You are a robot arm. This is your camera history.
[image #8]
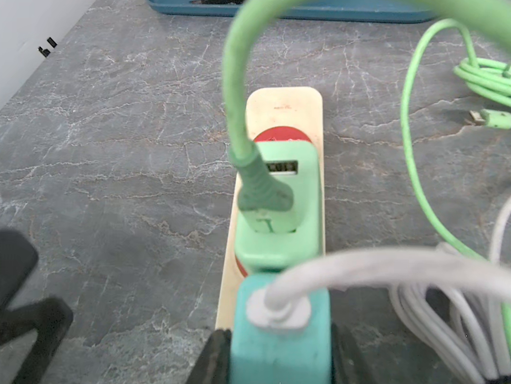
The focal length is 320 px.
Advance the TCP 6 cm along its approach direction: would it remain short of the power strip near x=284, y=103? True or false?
True

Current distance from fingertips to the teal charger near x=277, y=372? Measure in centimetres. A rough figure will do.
Approx. 2 cm

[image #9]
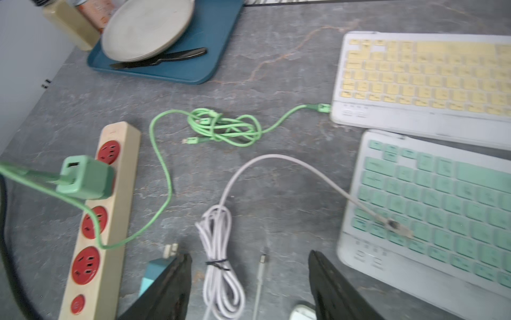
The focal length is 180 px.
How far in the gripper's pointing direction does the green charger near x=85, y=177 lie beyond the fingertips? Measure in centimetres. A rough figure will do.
Approx. 10 cm

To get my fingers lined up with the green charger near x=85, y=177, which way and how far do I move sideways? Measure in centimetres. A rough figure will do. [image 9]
18 cm to the left

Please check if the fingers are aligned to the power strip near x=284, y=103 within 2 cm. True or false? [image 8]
False

